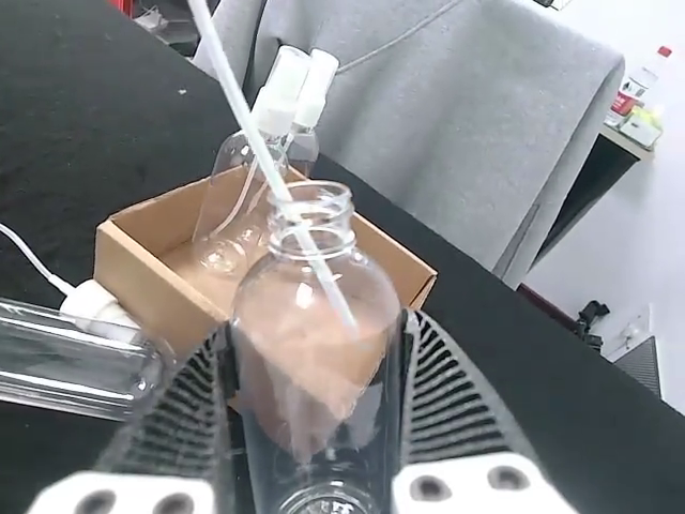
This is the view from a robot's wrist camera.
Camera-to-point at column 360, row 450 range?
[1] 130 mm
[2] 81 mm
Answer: 1
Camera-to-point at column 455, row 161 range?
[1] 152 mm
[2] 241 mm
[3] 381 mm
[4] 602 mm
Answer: 4
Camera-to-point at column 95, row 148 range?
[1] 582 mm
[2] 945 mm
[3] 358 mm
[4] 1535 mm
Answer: 3
